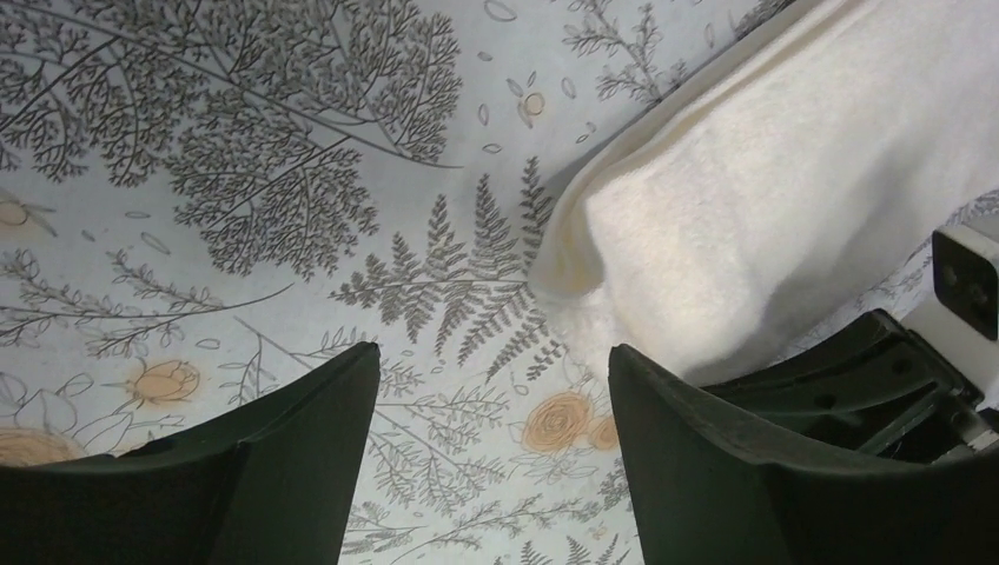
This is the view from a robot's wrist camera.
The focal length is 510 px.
Operator: What advance is still needed to bring the fingertips level with the towel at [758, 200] in centimeters? Tell me briefly.
Robot: 9.7 centimetres.
Operator: How far is the towel displaced sideways from the gripper fingers in centimeters? Tell me briefly.
Robot: Close to 11.9 centimetres right.
